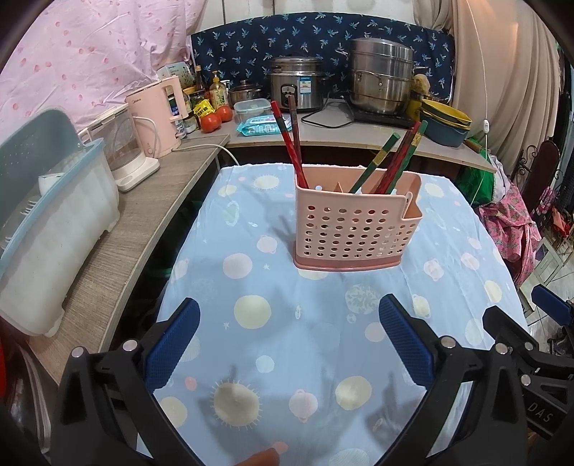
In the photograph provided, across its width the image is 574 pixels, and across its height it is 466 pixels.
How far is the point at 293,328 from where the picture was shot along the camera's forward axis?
280 millimetres

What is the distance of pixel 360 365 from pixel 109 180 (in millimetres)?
544

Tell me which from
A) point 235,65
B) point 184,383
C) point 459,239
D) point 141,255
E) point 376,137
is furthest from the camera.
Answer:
point 235,65

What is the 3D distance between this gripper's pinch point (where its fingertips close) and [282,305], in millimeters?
186

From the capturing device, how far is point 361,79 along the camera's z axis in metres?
0.676

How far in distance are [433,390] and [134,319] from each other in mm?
669

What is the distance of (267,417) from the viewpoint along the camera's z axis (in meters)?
0.195

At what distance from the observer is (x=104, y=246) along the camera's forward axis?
13.18 inches

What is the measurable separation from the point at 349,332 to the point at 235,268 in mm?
202

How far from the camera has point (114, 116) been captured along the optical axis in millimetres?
371

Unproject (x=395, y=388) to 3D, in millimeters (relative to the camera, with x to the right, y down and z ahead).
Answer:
(140, 203, 207)

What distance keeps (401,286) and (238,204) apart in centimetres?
35.1

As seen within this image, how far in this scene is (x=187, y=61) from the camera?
876 mm

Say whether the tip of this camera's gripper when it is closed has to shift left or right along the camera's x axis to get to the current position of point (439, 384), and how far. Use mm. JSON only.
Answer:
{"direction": "right", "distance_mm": 47}

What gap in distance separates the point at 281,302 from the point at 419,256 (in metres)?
0.259

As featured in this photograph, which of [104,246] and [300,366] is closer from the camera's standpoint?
[300,366]

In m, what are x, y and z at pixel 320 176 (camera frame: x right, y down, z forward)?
(0.046, -0.078, 0.295)

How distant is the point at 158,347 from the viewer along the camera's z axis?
0.066 m

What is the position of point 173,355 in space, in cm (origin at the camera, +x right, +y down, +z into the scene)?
(-4.9, 5.3, 7.5)

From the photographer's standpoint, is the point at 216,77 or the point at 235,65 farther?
the point at 235,65

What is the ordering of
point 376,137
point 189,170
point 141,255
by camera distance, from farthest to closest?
point 376,137 → point 189,170 → point 141,255

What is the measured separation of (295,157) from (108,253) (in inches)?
15.17

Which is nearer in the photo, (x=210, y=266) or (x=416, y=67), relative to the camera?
(x=210, y=266)

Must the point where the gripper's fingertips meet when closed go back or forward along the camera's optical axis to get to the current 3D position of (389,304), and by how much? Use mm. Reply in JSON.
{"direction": "back", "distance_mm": 34}

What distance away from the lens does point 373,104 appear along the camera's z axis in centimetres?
72.9

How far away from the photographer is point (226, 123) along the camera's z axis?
833mm

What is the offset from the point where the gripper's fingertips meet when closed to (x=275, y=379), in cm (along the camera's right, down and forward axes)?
(-1.5, 14.8, 10.1)
